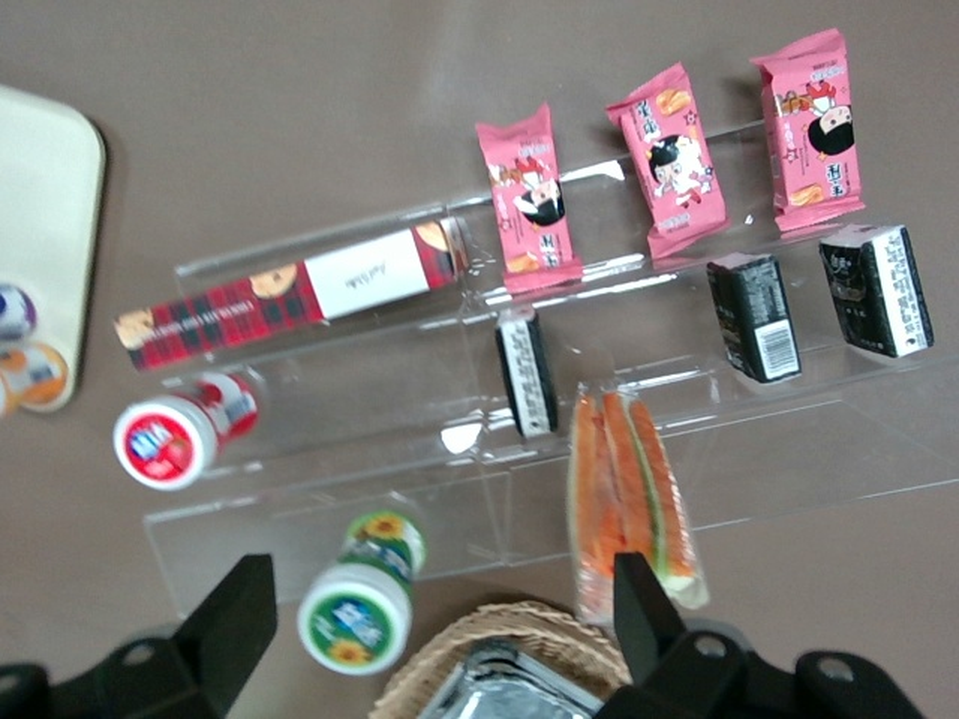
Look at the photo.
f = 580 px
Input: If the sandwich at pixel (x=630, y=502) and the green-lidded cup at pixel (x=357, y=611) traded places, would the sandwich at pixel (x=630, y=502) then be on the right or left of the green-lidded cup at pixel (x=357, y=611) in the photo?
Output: left
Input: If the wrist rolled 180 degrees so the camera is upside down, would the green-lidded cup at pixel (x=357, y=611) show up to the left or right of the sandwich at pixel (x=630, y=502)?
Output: right
